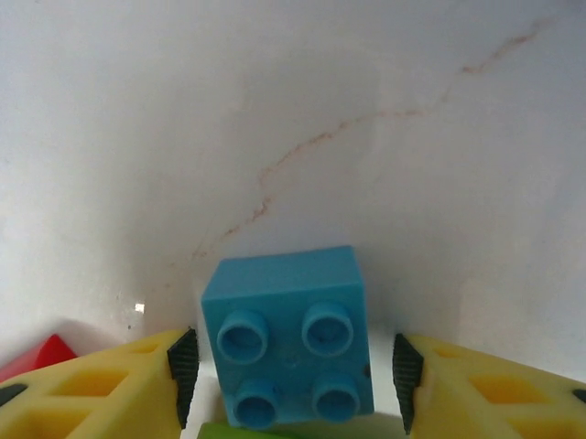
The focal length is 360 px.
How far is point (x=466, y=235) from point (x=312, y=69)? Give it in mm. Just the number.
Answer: 51
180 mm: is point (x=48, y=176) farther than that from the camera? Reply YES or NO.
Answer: NO
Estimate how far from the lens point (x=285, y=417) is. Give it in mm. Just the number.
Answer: 78
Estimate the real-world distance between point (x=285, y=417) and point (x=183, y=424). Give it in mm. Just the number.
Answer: 25
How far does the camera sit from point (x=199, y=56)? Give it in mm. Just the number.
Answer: 74
